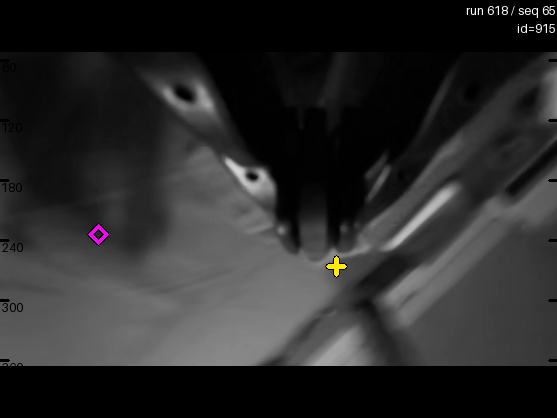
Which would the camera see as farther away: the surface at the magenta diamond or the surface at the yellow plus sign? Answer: surface at the yellow plus sign
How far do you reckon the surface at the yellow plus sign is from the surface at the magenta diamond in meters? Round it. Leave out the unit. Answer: 0.30
